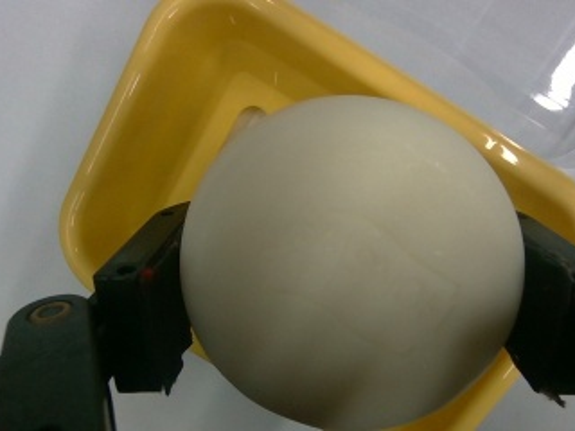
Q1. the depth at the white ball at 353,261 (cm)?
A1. 6.6 centimetres

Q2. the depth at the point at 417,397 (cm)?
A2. 7.2 centimetres

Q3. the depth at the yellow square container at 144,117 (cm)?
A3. 10.8 centimetres

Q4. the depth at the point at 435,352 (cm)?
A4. 7.0 centimetres

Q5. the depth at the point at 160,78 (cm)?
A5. 10.4 centimetres

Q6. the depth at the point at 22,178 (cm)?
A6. 15.0 centimetres

